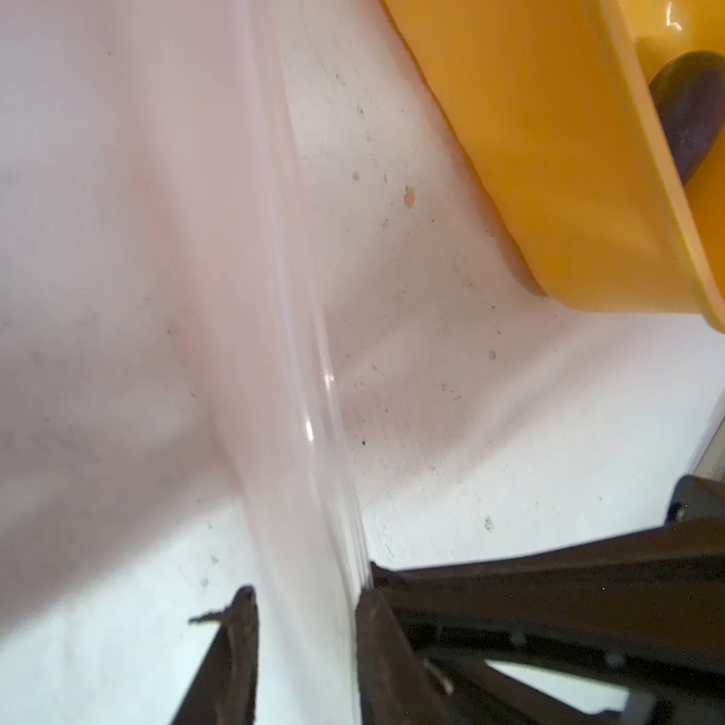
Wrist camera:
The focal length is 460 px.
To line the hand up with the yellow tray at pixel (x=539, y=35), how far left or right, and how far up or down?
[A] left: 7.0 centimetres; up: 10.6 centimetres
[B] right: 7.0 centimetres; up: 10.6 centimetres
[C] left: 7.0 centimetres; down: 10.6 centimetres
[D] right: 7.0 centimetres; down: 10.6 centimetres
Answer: B
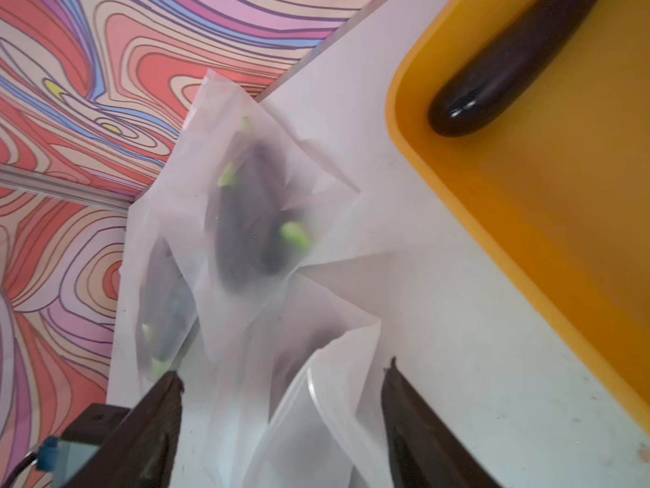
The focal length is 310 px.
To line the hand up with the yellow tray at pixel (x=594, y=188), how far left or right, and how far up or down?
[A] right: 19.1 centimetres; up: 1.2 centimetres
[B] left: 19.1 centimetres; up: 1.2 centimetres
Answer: A
